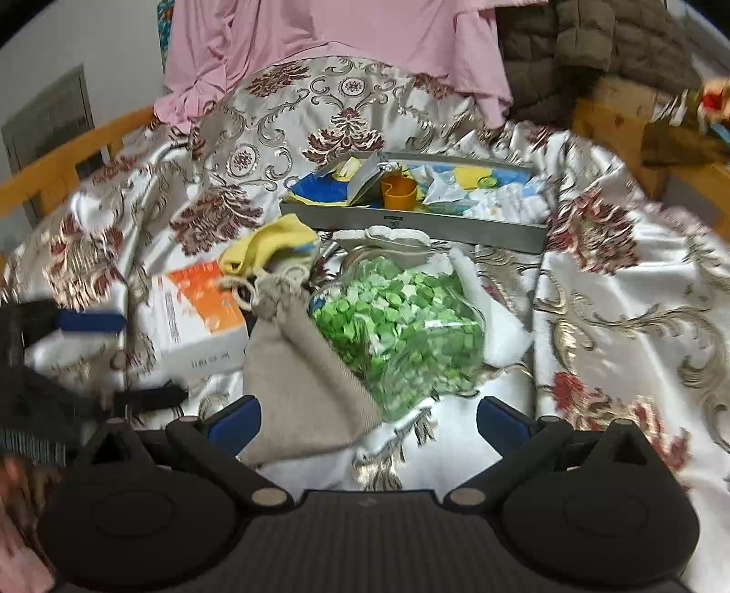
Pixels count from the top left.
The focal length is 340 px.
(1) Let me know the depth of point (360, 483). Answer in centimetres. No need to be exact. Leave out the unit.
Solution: 21
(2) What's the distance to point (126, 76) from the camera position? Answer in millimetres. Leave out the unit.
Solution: 861
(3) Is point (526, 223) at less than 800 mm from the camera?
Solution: yes
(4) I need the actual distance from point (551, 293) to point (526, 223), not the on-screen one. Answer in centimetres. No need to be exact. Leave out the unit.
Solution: 11
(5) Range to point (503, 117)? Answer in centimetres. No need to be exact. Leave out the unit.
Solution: 65
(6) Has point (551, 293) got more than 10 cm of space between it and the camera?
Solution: yes
